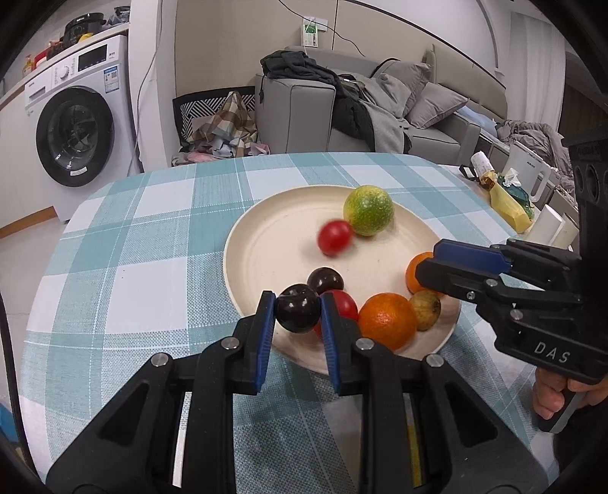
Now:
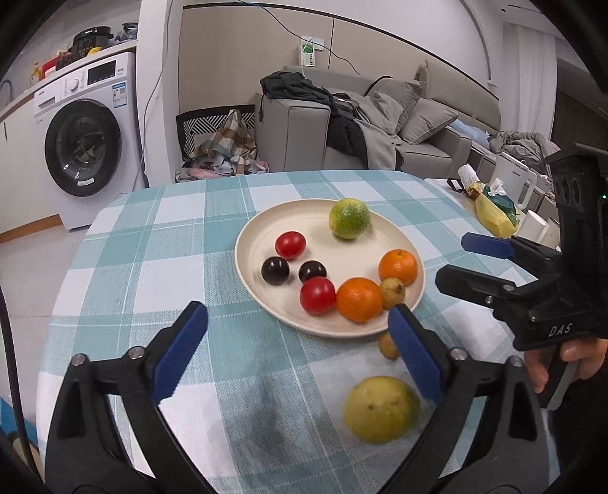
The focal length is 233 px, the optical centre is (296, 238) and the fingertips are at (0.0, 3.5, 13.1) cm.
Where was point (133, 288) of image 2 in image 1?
[105, 301]
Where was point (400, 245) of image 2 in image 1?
[428, 243]
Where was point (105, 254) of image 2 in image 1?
[79, 256]
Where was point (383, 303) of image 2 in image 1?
[416, 325]
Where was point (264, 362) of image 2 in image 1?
[263, 407]
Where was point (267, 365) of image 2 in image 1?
[268, 411]
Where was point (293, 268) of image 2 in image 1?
[300, 277]
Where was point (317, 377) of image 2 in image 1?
[332, 423]
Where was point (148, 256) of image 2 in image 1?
[124, 259]
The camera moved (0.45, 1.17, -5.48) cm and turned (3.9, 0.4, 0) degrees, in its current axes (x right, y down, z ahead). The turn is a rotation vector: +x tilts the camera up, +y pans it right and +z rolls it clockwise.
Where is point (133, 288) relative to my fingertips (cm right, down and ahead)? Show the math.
Same point in image 1: (105, 301)
Lens distortion: too large to triangulate
Depth ≈ 19.3 cm
Right of the camera ≈ -16.7 cm
Down from the camera ≈ 5.2 cm
From the fingertips = (right, down, depth) - fingertips = (-16.7, 5.2, 19.3) - (0.0, 3.5, 13.1) = (-16.7, 1.7, 6.2) cm
Would closing now pinch that exact spot? no
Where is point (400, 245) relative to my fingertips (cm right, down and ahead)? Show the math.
Same point in image 1: (428, 243)
Lens distortion: too large to triangulate
Depth ≈ 25.9 cm
Right of the camera ≈ 12.5 cm
Down from the camera ≈ 0.8 cm
From the fingertips = (right, down, depth) - fingertips = (12.5, 0.8, 25.9) - (0.0, 3.5, 13.1) = (12.5, -2.7, 12.8) cm
Would closing now pinch that exact spot? no
